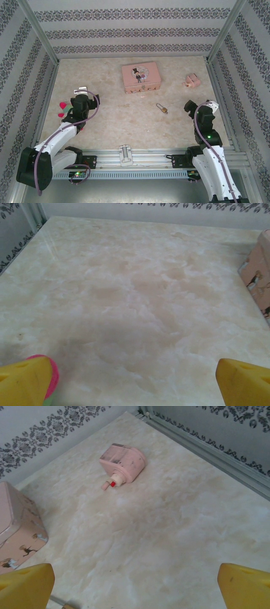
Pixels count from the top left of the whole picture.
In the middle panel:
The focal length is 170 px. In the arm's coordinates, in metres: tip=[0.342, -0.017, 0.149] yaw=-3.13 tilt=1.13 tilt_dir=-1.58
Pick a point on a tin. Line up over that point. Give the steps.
Tin: pixel (259, 275)
Going straight down, the gripper lands at: (128, 403)
Offset right in the picture: about 0.222 m
Offset up in the picture: about 0.188 m
Picture right, in the arm's axes = (cos(yaw), sin(yaw)) = (cos(-3.13), sin(-3.13)) = (-1.000, -0.012)
Picture up, in the arm's axes = (-sin(yaw), cos(yaw)) = (0.012, -1.000)
Move = offset right * picture right + offset up * picture up = 0.222 * (-1.000, -0.012) + 0.188 * (0.012, -1.000) = (-0.220, -0.191) m
Target = tip + move = (0.342, -0.017) + (-0.220, -0.191) = (0.122, -0.208) m
Distance to move = sqrt((-0.220)^2 + (-0.191)^2) = 0.291 m
Lined up already (within 0.02 m)? 0.291 >= 0.02, so no
